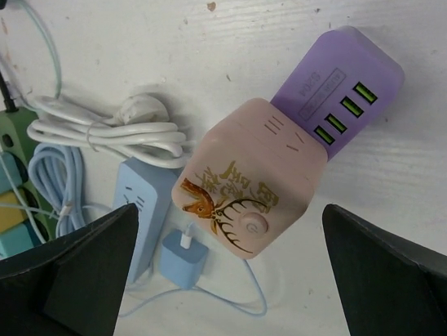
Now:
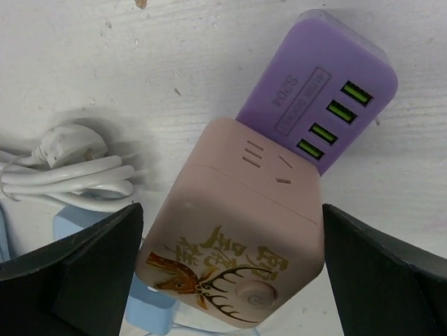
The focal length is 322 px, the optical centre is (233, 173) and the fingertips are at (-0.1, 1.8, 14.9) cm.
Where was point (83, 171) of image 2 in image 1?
[148, 129]
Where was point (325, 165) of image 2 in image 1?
[334, 150]
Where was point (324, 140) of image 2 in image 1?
[336, 129]
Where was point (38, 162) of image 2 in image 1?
[117, 122]
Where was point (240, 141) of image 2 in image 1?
[266, 114]
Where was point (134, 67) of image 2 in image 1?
[198, 55]
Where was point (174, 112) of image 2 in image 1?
[224, 94]
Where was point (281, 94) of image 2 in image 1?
[306, 86]
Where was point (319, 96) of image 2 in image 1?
[335, 91]
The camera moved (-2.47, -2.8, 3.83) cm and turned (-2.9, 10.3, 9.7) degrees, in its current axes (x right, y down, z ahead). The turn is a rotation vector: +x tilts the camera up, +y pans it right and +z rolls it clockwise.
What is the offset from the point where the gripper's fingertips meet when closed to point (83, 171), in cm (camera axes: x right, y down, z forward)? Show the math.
In image 1: (148, 129)
Lens distortion: small
With the camera's turn undone = (148, 129) rotated by (2.9, -10.3, -9.7) degrees = (73, 130)
Parallax in y = 130 - 171 = -41 px
Pixels from centre = 130 - 173 = -43 px
Depth = (focal length · move down - pixels from centre · move ahead) / parallax = (322 · (-2.8) - (-43) · 3.83) / (-41) = (-901.6 - (-164.69)) / (-41) = -736.91 / (-41) = 18.0 cm
Right of the camera = (x - centre x) · depth / focal length = (83 - 233) · 18.0 / 322 = -8.4 cm
Down from the camera = (y - centre y) · depth / focal length = (171 - 173) · 18.0 / 322 = -0.1 cm
From the fingertips = (right, down, depth) - fingertips = (-8.4, -0.1, 18.0) - (-0.1, 1.8, 14.9) = (-8.3, -1.9, 3.1) cm
Between the fingers? no
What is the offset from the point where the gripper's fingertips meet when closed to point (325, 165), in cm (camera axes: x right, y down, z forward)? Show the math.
In image 1: (334, 150)
Lens distortion: small
With the camera's turn undone = (334, 150) rotated by (2.9, -10.3, -9.7) degrees = (267, 123)
Parallax in x = 267 - 325 = -58 px
Pixels from centre = 267 - 233 = 34 px
Depth = (focal length · move right - pixels from centre · move ahead) / parallax = (322 · (-2.47) - 34 · 3.83) / (-58) = (-795.34 - 130.22) / (-58) = -925.56 / (-58) = 16.0 cm
Right of the camera = (x - centre x) · depth / focal length = (325 - 233) · 16.0 / 322 = 4.6 cm
Down from the camera = (y - centre y) · depth / focal length = (165 - 173) · 16.0 / 322 = -0.4 cm
From the fingertips = (right, down, depth) - fingertips = (4.6, -0.4, 16.0) - (-0.1, 1.8, 14.9) = (4.7, -2.2, 1.1) cm
Between the fingers? no
